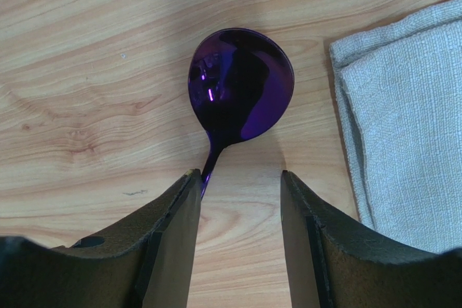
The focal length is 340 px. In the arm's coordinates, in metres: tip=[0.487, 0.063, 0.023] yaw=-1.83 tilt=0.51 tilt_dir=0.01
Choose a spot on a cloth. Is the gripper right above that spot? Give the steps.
Cloth: pixel (452, 82)
Where the gripper would land: (243, 173)
Gap right in the image ≈ 0.080 m
Gap up in the image ≈ 0.047 m
Image right, in the arm's axes = (cos(yaw), sin(yaw)) = (cos(-1.83), sin(-1.83)) = (-0.256, -0.967)
Image up, in the arm's axes = (-sin(yaw), cos(yaw)) = (0.967, -0.256)
Move = gap right × image right + gap up × image up = 0.080 × (-0.256, -0.967) + 0.047 × (0.967, -0.256) = (0.025, -0.089) m
Target = tip + move = (0.487, 0.063) + (0.025, -0.089) = (0.512, -0.026) m
Length of the move = √(0.025² + (-0.089)²) = 0.092 m
Lined up (within 0.02 m)? 0.092 ≥ 0.02, so no
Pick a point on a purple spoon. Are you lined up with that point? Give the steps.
Purple spoon: pixel (240, 83)
Where the gripper would land: (243, 173)
Gap right in the image ≈ 0.001 m
Gap up in the image ≈ 0.046 m
Image right, in the arm's axes = (cos(yaw), sin(yaw)) = (cos(-1.83), sin(-1.83)) = (-0.256, -0.967)
Image up, in the arm's axes = (-sin(yaw), cos(yaw)) = (0.967, -0.256)
Move = gap right × image right + gap up × image up = 0.001 × (-0.256, -0.967) + 0.046 × (0.967, -0.256) = (0.044, -0.013) m
Target = tip + move = (0.487, 0.063) + (0.044, -0.013) = (0.531, 0.050) m
Length of the move = √(0.044² + (-0.013)²) = 0.046 m
Lined up (within 0.02 m)? 0.046 ≥ 0.02, so no
